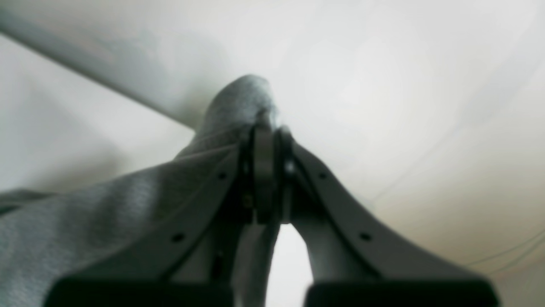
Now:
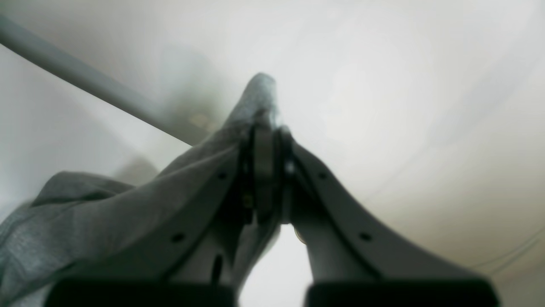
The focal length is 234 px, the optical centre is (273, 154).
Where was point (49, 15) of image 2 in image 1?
[56, 9]
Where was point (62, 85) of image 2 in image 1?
[74, 79]
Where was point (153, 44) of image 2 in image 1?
[161, 33]
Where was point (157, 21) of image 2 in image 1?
[164, 8]
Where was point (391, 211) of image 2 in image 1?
[413, 195]
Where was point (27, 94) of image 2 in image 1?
[39, 89]
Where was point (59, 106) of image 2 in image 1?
[72, 99]
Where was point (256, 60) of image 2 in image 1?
[267, 42]
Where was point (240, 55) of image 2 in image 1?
[251, 38]
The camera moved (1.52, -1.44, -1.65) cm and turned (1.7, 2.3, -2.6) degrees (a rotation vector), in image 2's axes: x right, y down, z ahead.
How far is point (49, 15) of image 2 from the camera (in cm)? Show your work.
Same point in image 1: (56, 9)
Lens distortion: small
Corrected for the turn = (56, 9) rotated by (-1.7, -2.3, 2.6) degrees = (49, 3)
Shift in y = 3 - 15 = -12 px
Pixels from centre = 3 - 154 = -151 px
Depth = (focal length * move down - pixels from centre * move ahead) / shift = (234 * (-1.44) - (-151) * (-1.65)) / (-12) = (-336.96 - 249.15) / (-12) = -586.11 / (-12) = 48.8 cm
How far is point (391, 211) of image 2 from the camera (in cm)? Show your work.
Same point in image 1: (413, 195)
Lens distortion: small
Corrected for the turn = (413, 195) rotated by (-1.7, -2.3, 2.6) degrees = (399, 207)
Shift in x = 399 - 391 = 8 px, too small to triangulate
Depth: about 73.2 cm
